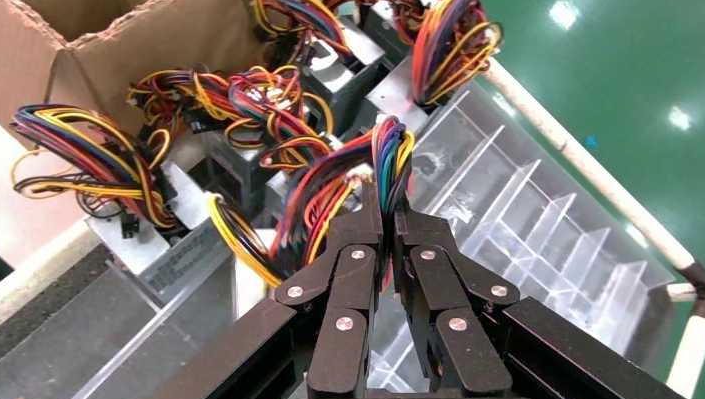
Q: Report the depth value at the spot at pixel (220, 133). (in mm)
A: 386
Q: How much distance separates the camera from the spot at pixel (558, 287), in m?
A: 0.618
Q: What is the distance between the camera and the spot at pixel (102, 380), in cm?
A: 43.4
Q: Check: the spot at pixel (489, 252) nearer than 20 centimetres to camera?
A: nope
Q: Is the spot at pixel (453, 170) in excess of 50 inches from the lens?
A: nope
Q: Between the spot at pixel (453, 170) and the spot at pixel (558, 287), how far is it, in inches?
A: 8.8
